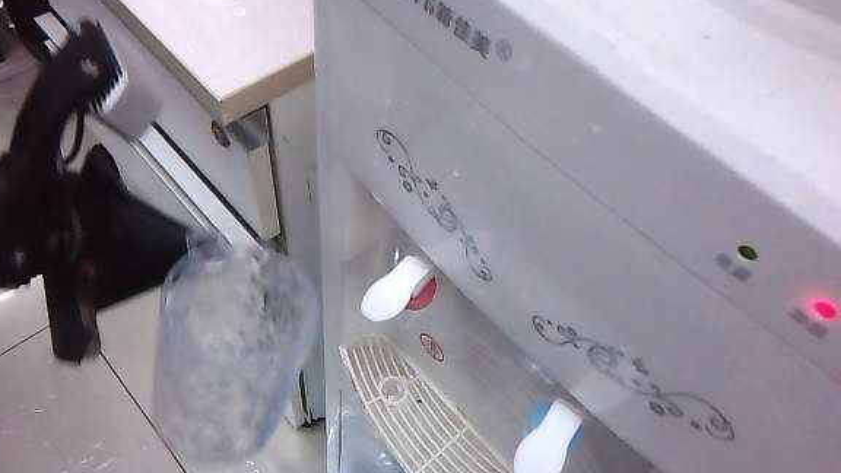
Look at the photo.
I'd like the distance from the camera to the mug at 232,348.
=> around 311 mm
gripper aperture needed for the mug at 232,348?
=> around 72 mm
